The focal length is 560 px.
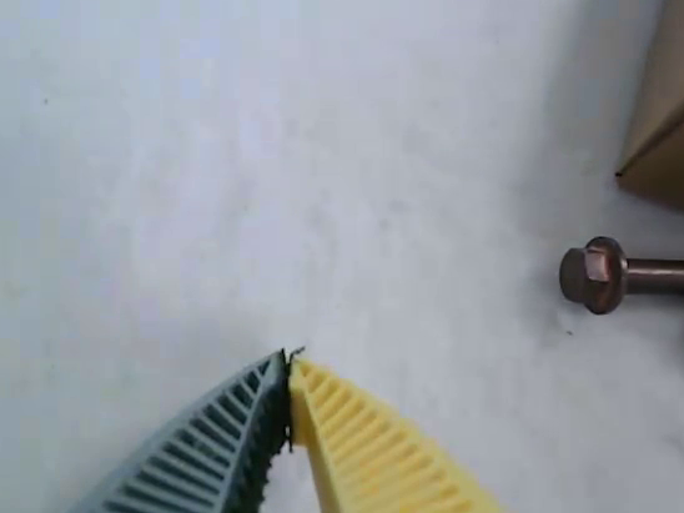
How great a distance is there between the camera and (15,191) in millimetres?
168

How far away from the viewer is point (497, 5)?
20.0cm

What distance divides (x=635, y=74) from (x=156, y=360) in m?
0.18

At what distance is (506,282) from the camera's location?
0.537 feet

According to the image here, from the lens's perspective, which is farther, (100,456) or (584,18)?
(584,18)

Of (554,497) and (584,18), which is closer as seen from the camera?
(554,497)

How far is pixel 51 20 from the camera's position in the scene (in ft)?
0.63

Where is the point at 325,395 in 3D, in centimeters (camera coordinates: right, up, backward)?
(-0.3, -2.8, -11.5)

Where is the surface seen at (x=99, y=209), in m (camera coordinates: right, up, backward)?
(-0.073, 0.014, -0.167)

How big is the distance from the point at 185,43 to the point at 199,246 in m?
0.07

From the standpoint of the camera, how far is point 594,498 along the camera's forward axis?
0.474 ft

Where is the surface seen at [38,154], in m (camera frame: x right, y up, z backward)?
(-0.095, 0.032, -0.173)

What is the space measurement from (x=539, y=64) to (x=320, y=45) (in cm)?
7.4

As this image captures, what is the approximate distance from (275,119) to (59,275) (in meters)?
0.08

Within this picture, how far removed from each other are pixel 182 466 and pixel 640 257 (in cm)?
14.1

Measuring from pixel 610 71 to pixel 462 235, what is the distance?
3.14 inches

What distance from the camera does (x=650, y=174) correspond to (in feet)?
0.55

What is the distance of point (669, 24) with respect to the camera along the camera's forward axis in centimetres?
18.4

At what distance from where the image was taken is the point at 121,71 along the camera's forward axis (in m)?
0.18

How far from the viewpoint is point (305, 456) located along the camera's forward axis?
0.14 metres
